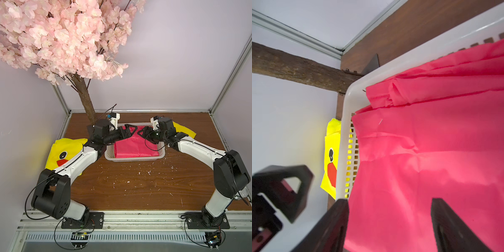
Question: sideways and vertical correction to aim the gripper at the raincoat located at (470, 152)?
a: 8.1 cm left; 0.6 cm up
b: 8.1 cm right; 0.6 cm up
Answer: b

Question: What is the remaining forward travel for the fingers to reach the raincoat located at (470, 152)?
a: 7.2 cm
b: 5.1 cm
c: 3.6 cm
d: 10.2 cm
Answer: b

